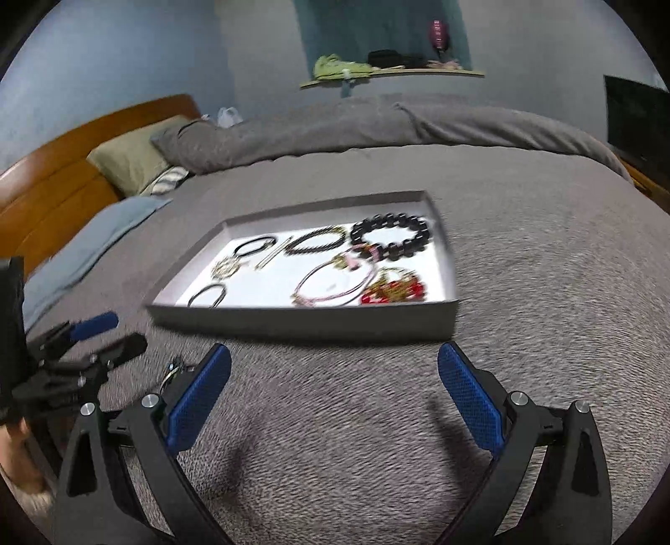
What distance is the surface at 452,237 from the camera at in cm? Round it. 25
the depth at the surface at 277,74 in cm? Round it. 179
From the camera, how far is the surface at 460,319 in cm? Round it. 17
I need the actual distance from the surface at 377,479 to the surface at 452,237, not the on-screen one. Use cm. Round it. 24
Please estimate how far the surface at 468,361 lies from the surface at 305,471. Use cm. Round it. 10
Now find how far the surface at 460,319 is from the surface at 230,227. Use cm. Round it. 33
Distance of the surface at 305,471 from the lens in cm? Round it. 10
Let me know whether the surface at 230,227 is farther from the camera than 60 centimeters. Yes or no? no
